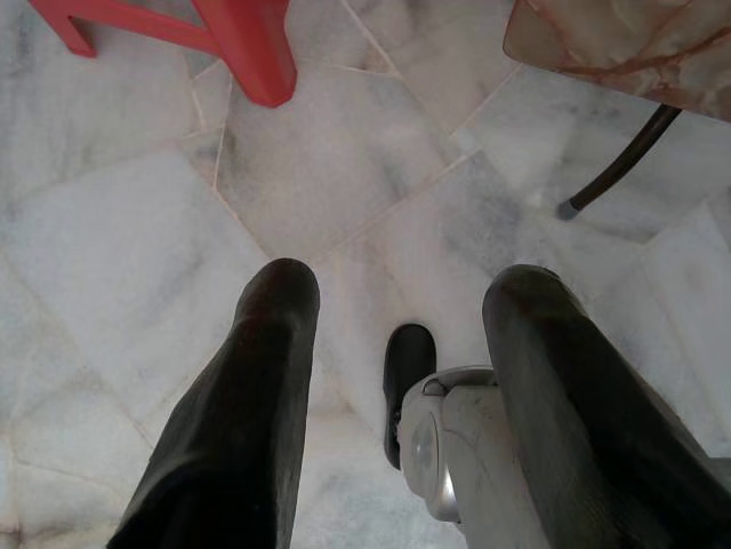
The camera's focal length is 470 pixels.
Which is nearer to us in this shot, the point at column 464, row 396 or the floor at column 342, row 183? the point at column 464, row 396
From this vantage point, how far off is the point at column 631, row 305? 667 mm
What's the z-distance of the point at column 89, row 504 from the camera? 657 mm
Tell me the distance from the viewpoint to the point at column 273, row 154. 675 mm
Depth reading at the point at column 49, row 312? 668 mm
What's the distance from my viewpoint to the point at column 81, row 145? 679 mm
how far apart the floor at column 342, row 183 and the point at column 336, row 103 119 mm
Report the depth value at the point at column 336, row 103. 679 mm
